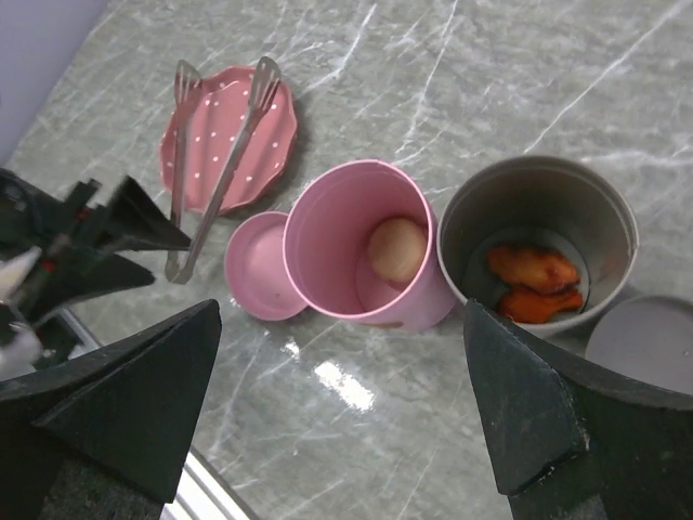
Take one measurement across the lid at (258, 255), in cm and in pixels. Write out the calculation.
True size ≈ 10.9 cm
Endpoints: (250, 218), (272, 320)
Size in the image = √((272 − 250)² + (320 − 218)²) = 104 px
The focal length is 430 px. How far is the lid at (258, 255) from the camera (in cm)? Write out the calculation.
Depth = focal length × true size ÷ size in the image = 430 × 10.9 ÷ 104 = 45.1 cm
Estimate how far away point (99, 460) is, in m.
0.081
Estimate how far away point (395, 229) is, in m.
0.389
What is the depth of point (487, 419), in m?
0.122
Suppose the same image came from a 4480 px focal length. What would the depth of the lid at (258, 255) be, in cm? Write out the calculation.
Depth = focal length × true size ÷ size in the image = 4480 × 10.9 ÷ 104 = 469.5 cm
